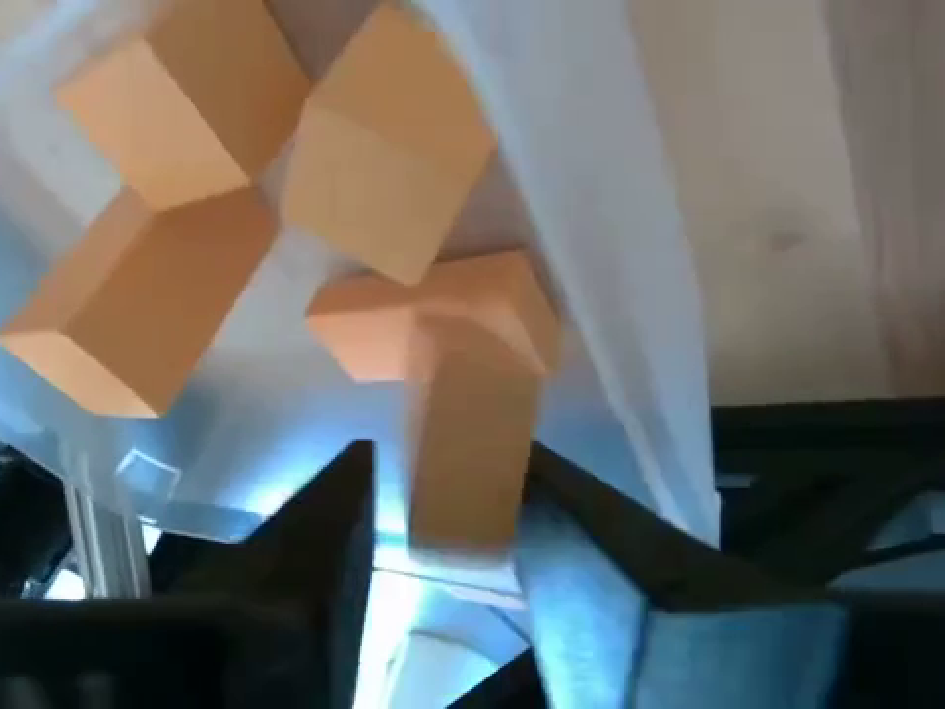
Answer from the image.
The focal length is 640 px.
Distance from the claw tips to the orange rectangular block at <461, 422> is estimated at 18 mm.
